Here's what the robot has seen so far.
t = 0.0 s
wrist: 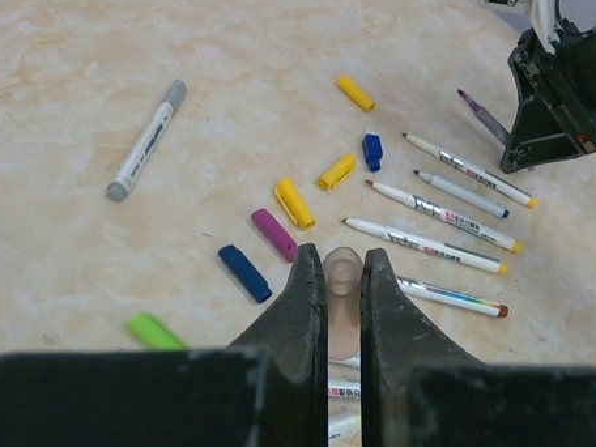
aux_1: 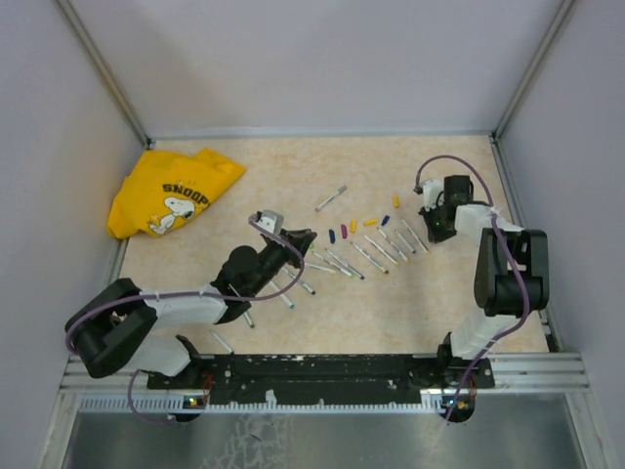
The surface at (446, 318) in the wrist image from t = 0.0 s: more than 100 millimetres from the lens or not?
Yep
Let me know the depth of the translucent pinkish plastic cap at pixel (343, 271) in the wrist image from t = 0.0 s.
Roughly 122 millimetres.
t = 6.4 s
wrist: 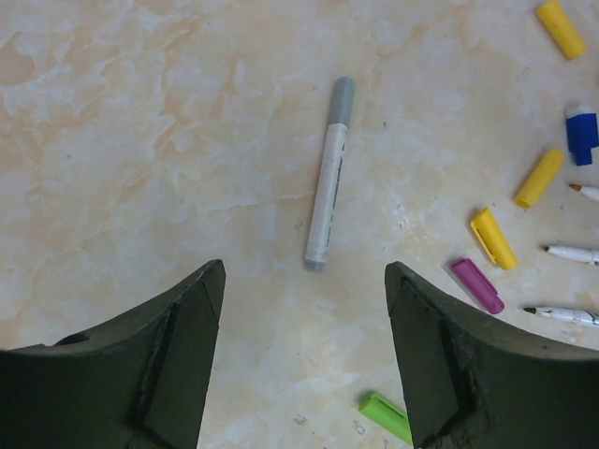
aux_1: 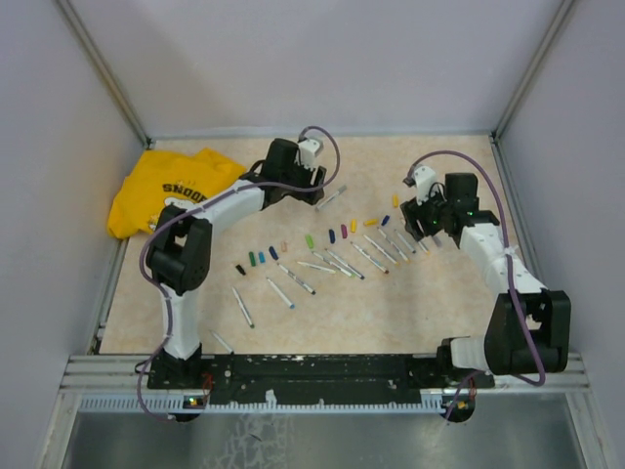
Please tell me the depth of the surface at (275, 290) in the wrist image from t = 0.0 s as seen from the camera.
That's 329 millimetres.
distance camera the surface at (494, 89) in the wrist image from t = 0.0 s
Maybe 542 millimetres.
